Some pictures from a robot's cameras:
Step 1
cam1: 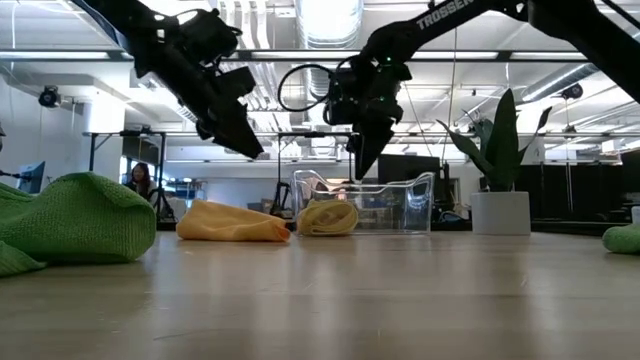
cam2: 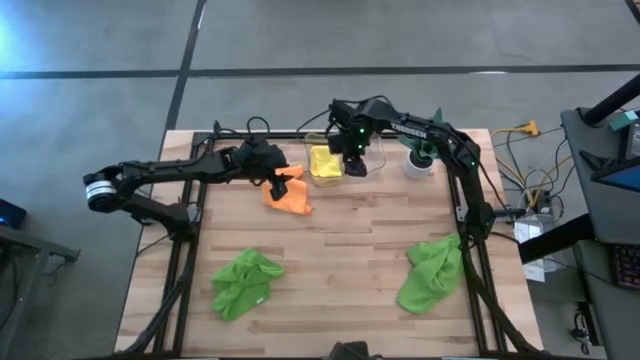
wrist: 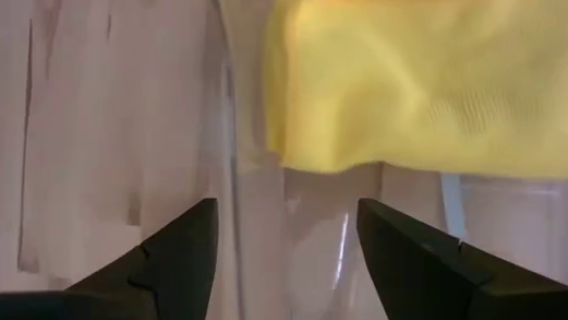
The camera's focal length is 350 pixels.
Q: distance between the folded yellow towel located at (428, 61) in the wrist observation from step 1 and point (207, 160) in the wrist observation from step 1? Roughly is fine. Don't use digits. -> One hundred thirty-two millimetres
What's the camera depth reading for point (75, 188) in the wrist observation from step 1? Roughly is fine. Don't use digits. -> Two hundred twenty-five millimetres
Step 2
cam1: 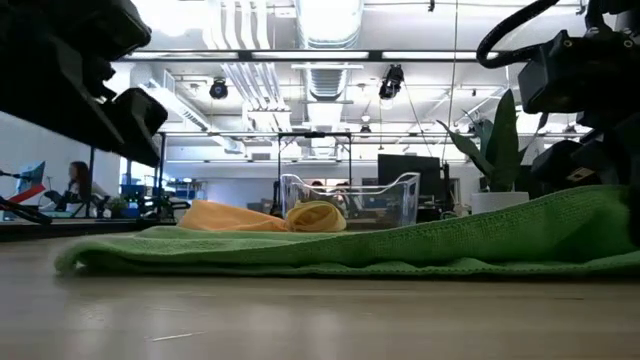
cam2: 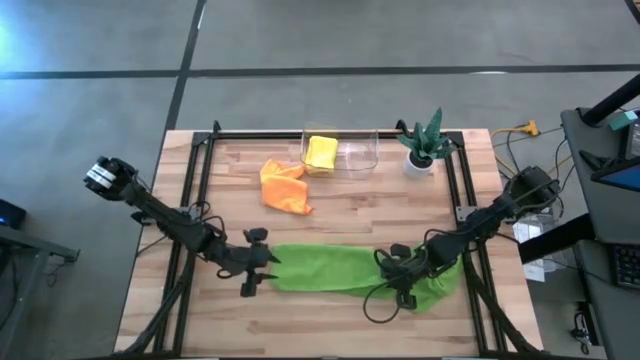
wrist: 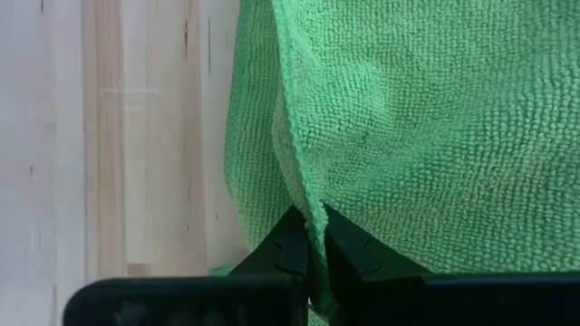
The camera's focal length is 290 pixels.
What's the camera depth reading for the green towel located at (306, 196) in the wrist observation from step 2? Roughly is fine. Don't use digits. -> Ninety-nine millimetres
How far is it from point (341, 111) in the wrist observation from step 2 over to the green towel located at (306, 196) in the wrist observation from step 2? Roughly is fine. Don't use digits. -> Thirty-eight millimetres
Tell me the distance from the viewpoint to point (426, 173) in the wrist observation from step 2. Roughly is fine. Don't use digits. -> One hundred ten millimetres
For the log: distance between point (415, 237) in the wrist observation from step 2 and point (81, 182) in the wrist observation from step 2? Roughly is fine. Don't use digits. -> One hundred sixty-two millimetres
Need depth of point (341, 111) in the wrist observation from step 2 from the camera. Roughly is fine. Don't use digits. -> One hundred sixteen millimetres
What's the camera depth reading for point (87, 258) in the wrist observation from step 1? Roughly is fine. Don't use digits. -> Two hundred twenty-eight millimetres
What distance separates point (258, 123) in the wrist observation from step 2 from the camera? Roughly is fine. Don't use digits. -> One hundred twenty-three millimetres
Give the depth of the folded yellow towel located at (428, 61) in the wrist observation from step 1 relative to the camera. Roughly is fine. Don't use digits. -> One hundred fifty-five millimetres
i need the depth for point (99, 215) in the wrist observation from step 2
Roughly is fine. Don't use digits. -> One hundred forty-eight millimetres
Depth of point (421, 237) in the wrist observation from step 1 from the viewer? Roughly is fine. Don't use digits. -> Eighty-two millimetres
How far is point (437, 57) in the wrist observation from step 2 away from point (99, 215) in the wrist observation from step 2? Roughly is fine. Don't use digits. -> One hundred seventy-three millimetres
